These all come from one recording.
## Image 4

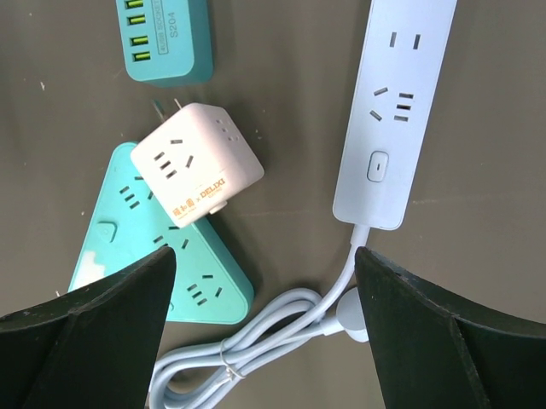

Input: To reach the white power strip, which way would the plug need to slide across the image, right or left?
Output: right
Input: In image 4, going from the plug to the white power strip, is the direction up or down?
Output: up
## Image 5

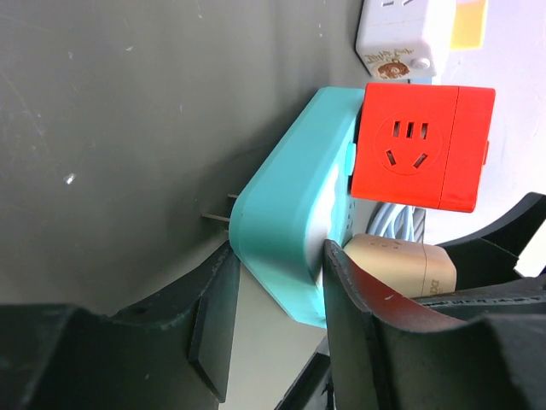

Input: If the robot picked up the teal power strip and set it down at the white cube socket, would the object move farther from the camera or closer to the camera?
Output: farther
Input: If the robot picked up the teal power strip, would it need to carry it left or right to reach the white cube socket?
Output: right
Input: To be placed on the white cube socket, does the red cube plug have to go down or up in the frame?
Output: up
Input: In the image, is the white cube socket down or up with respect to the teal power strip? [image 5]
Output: up
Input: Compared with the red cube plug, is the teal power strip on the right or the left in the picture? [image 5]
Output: left
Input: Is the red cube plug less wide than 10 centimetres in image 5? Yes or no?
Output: yes
